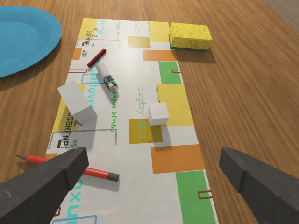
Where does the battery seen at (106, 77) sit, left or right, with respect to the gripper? Left, as far as I can tell.
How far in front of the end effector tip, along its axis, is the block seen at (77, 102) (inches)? 3.8 inches from the fingertips.
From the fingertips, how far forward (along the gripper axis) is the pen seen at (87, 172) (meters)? Around 0.051 meters forward.
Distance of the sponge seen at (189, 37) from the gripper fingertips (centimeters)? Around 29.4 centimeters to the sponge seen at (189, 37).
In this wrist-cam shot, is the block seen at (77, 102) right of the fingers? no
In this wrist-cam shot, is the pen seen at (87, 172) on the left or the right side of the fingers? Pretty sure it's left.
